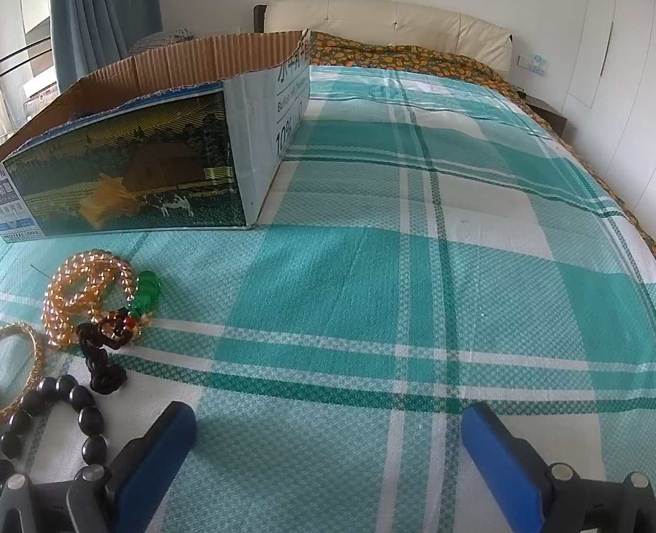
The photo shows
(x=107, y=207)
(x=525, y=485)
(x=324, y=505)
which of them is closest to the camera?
(x=525, y=485)

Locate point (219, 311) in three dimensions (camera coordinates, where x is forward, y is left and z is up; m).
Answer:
(0.139, 0.049, -0.019)

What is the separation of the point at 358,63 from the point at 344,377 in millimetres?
1934

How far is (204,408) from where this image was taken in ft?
0.352

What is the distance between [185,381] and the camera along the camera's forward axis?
0.115 m

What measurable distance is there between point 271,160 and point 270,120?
0.028 metres

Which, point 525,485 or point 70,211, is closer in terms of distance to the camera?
point 525,485

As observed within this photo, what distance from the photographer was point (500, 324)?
13.4cm

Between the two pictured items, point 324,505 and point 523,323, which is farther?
point 523,323

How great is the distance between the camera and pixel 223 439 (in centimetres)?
9.9

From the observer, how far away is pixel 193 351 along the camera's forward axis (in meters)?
0.125

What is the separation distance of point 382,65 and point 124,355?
1.958 meters

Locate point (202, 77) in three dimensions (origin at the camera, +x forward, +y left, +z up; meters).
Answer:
(0.279, 0.129, 0.204)

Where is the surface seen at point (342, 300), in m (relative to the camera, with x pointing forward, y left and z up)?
(0.144, -0.006, -0.015)

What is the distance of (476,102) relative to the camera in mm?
399

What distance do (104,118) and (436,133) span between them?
27.7 cm

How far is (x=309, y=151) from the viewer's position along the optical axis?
24.6 cm

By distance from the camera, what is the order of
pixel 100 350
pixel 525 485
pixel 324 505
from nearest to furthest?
pixel 525 485
pixel 324 505
pixel 100 350

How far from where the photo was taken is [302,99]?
257 mm

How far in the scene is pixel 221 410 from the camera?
0.107 metres

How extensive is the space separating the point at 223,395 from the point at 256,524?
5.1 centimetres

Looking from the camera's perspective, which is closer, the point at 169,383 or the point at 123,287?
the point at 169,383

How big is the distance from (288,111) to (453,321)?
16.7 cm
